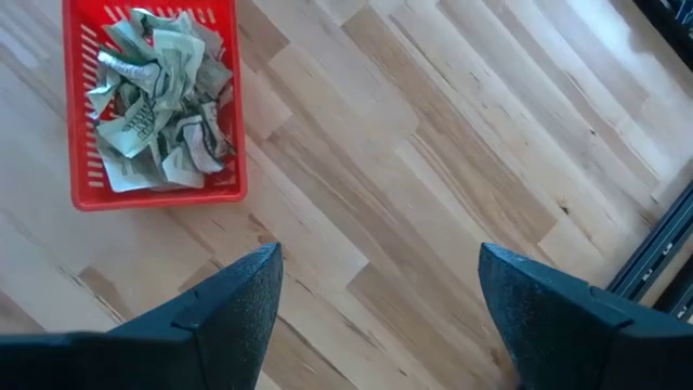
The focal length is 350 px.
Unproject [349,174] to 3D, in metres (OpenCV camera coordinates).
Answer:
(-0.002, -0.020, 0.326)

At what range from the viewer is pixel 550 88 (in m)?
0.368

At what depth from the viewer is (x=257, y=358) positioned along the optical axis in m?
0.086

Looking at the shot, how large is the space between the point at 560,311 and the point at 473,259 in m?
0.285

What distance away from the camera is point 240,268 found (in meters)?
0.087

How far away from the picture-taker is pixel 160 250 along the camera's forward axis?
0.294 metres

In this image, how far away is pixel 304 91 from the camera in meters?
0.322

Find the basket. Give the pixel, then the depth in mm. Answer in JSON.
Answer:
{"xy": [152, 108], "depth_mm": 263}

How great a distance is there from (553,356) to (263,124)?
0.941ft

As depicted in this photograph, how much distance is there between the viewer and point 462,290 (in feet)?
1.115

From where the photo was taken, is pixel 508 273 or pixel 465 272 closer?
pixel 508 273

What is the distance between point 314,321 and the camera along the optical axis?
31.4cm

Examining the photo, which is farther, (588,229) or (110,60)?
(588,229)

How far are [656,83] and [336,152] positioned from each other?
37.3 centimetres

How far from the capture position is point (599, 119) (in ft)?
1.236

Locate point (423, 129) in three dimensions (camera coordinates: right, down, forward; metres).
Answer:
(0.070, -0.065, 0.341)

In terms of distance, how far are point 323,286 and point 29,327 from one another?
23.2cm

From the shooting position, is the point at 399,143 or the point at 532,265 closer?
the point at 532,265
